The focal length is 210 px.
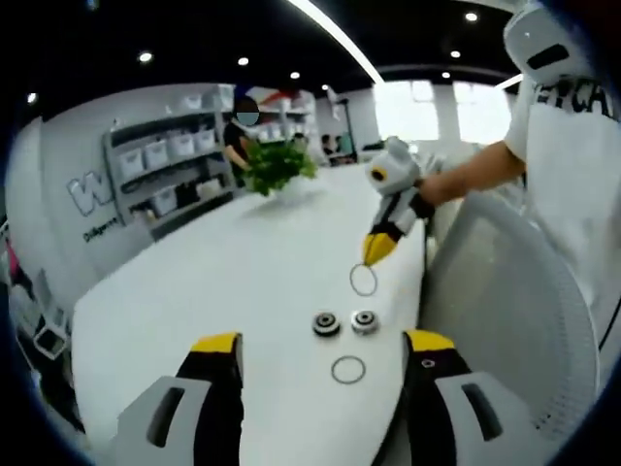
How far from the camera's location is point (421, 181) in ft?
0.975

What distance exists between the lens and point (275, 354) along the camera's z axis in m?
0.272

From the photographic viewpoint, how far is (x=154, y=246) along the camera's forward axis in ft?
2.827

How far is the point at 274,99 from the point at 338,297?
12.752 ft

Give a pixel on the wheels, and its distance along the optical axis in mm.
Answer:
(326, 325), 287 mm

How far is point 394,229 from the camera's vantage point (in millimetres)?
263

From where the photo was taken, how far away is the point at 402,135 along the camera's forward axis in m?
4.077

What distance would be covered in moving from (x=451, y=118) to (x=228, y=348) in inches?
210.17

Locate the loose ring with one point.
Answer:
[349, 369]

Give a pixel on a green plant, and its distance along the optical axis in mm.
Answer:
(277, 165), 833 mm

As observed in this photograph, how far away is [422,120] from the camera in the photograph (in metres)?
3.729

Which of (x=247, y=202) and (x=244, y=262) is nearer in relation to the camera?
(x=244, y=262)

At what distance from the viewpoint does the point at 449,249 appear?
312mm

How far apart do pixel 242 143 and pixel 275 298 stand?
150.3cm

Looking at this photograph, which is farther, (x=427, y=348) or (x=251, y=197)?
(x=251, y=197)

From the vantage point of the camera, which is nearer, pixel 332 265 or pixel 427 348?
pixel 427 348

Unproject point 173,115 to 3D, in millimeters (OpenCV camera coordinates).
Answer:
(-1548, -1330, 1514)

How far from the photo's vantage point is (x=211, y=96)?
1.917 metres

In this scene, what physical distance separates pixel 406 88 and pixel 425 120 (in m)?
0.903

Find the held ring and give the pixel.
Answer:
[363, 281]

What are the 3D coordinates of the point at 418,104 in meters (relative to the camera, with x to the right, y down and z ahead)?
(2.341, -3.099, 3.595)
